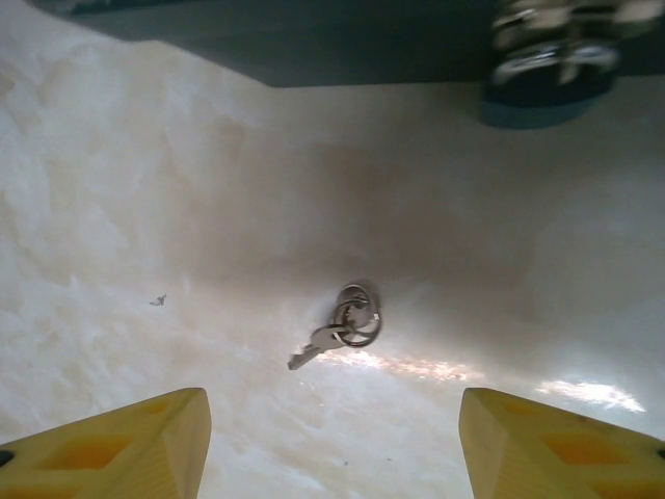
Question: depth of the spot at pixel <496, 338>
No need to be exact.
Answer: Roughly 5 inches.

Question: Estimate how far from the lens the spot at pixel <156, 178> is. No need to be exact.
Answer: Somewhere near 6 inches.

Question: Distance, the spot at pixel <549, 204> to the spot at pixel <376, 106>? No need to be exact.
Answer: About 2 inches, straight-line.

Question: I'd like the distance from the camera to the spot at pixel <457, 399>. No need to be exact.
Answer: Close to 5 inches.

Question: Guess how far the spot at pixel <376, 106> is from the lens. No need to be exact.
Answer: That's 5 inches.

